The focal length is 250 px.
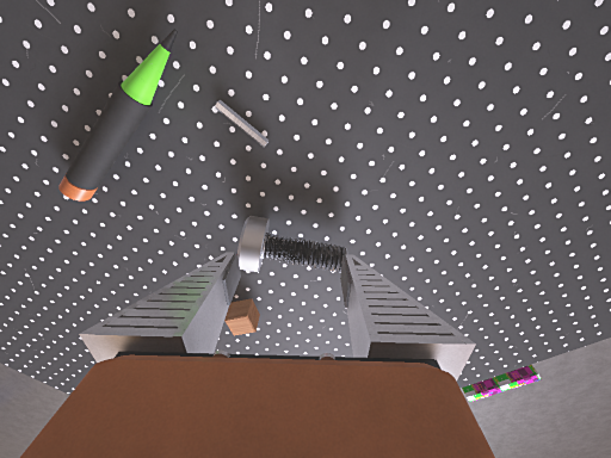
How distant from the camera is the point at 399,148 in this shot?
6.22 inches

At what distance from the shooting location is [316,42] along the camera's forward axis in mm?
133

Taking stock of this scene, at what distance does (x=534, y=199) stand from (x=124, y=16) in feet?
0.899

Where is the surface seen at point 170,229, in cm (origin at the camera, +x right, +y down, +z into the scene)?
(-10.5, 0.0, 19.1)

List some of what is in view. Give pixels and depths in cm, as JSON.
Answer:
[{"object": "bolt", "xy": [283, 248], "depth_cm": 16.8}, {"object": "block", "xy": [242, 317], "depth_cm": 20.6}, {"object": "marker", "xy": [116, 124], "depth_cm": 13.9}]

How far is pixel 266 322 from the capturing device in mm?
239

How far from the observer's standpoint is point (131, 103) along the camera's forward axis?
13.4cm

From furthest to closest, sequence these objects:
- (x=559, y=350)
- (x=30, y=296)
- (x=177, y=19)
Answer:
(x=559, y=350) → (x=30, y=296) → (x=177, y=19)

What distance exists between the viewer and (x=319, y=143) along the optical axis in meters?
0.158

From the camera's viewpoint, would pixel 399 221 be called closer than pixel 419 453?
No

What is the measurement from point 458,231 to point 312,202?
114 millimetres

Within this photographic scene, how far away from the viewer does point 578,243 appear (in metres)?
0.189

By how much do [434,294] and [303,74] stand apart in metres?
0.200

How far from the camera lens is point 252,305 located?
0.722ft

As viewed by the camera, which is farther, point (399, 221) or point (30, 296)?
point (30, 296)

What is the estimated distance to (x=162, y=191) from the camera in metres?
0.176

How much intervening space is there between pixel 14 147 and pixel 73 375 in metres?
0.271

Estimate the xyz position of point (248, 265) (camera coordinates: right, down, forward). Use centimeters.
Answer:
(-3.7, 2.4, 15.9)
